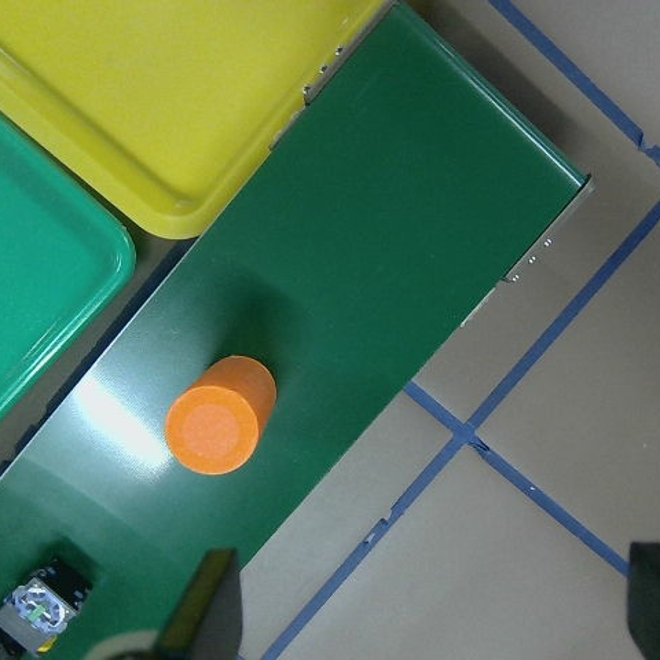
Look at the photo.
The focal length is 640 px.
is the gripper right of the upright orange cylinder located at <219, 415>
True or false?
True.

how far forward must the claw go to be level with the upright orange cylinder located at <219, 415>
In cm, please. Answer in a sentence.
The forward offset of the upright orange cylinder located at <219, 415> from the gripper's fingertips along the gripper's axis is 15.6 cm.

